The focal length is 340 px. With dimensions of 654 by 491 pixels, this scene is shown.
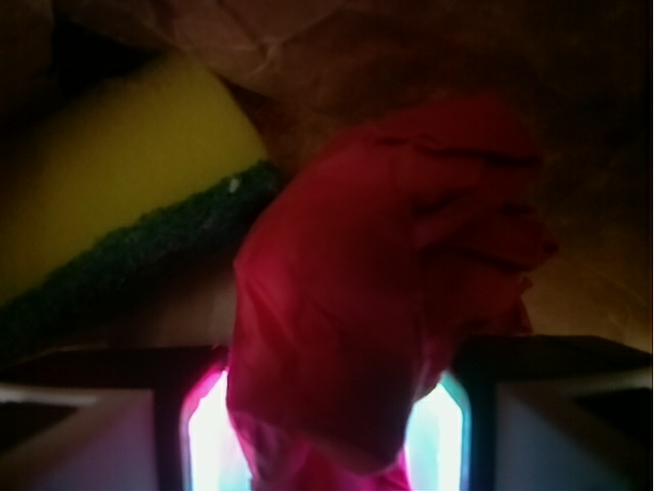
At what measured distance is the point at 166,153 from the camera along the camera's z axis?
7.7cm

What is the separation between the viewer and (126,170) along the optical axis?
0.247 ft

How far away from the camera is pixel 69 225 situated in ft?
0.24

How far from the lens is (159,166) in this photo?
0.251 ft

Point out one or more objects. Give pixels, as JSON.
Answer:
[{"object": "yellow sponge", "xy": [112, 163]}, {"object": "red paper", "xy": [377, 297]}]
